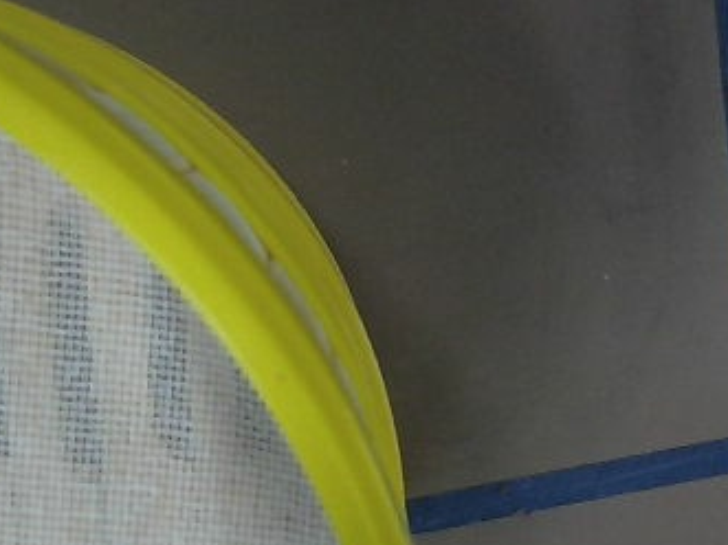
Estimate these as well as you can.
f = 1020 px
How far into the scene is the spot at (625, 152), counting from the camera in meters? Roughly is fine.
0.25 m

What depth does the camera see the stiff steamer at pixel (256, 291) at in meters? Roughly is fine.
0.12 m

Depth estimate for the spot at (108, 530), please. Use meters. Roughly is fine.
0.16 m

